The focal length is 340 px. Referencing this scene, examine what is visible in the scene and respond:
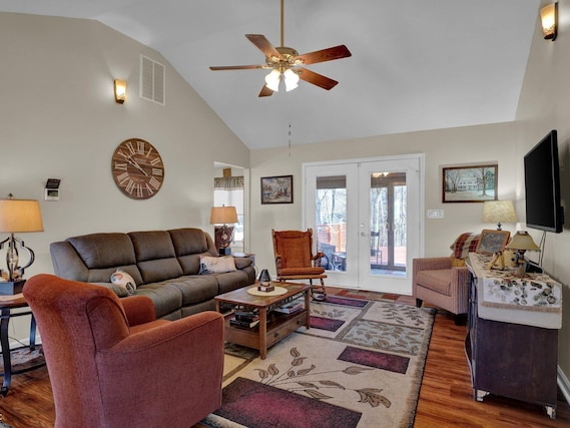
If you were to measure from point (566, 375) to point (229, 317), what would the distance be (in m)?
2.64

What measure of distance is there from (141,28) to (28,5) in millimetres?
1090

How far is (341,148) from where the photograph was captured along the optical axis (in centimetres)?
541

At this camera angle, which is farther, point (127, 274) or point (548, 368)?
point (127, 274)

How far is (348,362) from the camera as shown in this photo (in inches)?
108

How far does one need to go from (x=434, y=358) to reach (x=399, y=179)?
2.81 m

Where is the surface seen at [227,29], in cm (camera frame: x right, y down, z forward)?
(-64, -206, 379)

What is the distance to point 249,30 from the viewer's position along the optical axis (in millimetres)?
3788

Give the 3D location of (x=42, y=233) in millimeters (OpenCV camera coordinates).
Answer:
(-2268, 178, 3124)

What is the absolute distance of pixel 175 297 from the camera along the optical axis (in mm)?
3259

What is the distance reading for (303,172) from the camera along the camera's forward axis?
5.69m

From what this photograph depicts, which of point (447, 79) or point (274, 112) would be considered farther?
point (274, 112)

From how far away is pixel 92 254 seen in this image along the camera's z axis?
127 inches

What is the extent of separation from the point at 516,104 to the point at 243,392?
14.1ft

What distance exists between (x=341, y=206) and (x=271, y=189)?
4.16 feet

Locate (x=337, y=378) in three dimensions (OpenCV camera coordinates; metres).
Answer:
(0.37, 1.19, 2.47)

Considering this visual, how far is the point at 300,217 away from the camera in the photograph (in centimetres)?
572

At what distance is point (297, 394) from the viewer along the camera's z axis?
7.35 ft

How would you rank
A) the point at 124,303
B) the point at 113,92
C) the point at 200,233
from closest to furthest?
the point at 124,303 < the point at 113,92 < the point at 200,233

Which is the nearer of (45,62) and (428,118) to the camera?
(45,62)

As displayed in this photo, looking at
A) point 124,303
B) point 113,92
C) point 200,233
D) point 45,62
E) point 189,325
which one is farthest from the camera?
point 200,233

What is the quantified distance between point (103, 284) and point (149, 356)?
5.34 ft

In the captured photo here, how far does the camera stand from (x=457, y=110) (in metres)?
4.37
